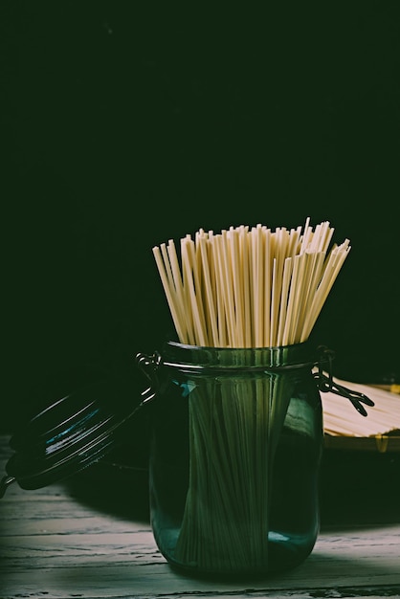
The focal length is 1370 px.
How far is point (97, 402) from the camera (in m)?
0.983
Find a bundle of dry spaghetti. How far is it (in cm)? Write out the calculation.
Pixel: (242, 406)
Endpoints: (216, 566), (259, 225)
Size in the image = sqrt((259 - 216)**2 + (566 - 225)**2) = 344 px
Actual size ~ 23.2 cm
Distance from the camera = focal length * actual size / size in the image = 1370 * 23.2 / 344 = 92.4 cm
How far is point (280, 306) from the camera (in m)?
0.926
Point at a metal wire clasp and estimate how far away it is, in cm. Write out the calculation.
Pixel: (335, 387)
Endpoints: (318, 348), (366, 415)
Size in the image = sqrt((366 - 318)**2 + (415 - 348)**2) = 82 px
Actual size ~ 5.9 cm
Distance from the camera = focal length * actual size / size in the image = 1370 * 5.9 / 82 = 98.6 cm
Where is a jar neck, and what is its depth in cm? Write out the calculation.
Pixel: (237, 357)
Endpoints: (161, 357), (314, 357)
Size in the image = 314 - 161 = 153 px
Actual size ~ 10.3 cm
Distance from the camera = focal length * actual size / size in the image = 1370 * 10.3 / 153 = 92.2 cm
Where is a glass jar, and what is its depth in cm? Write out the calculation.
Pixel: (233, 456)
Endpoints: (232, 349), (237, 573)
Size in the image = sqrt((237 - 232)**2 + (573 - 349)**2) = 224 px
Actual size ~ 15.2 cm
Distance from the camera = focal length * actual size / size in the image = 1370 * 15.2 / 224 = 93.0 cm
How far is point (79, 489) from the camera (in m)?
1.170
